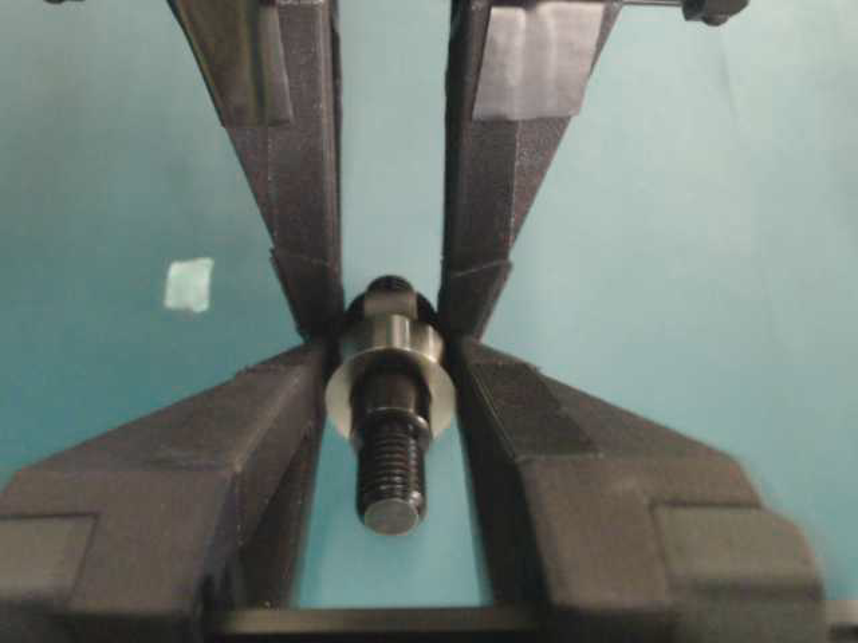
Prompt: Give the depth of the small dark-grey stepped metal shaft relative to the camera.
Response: 13.7 cm

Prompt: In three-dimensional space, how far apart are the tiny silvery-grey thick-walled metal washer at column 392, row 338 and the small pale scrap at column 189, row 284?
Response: 10.7 cm

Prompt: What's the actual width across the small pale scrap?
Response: 1.3 cm

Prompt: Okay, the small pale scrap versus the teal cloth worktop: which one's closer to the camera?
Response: the small pale scrap

